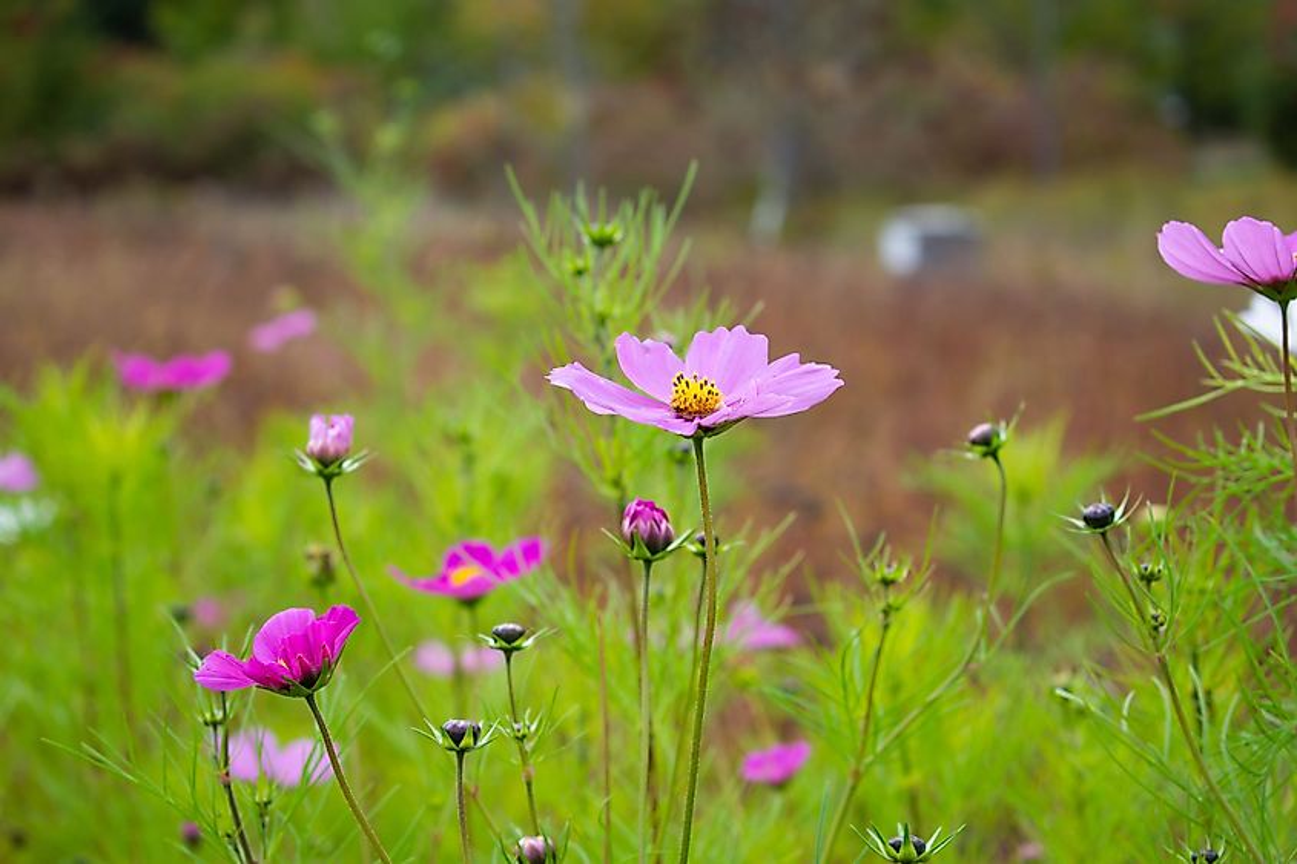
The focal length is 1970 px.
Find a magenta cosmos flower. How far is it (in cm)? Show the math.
Location: (702, 382)
Endpoints: (551, 382), (840, 379)
Size in the image = √((840 − 551)² + (382 − 379)²) = 289 px
True size ≈ 7.3 cm
Depth = focal length × true size ÷ size in the image = 1970 × 7.3 ÷ 289 = 49.8 cm
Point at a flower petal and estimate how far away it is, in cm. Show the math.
Location: (619, 399)
Endpoints: (550, 372), (694, 430)
Size in the image = √((694 − 550)² + (430 − 372)²) = 155 px
True size ≈ 3.8 cm
Depth = focal length × true size ÷ size in the image = 1970 × 3.8 ÷ 155 = 48.3 cm
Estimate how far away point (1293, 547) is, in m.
0.603
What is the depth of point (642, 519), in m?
0.475
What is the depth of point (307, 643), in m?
0.479
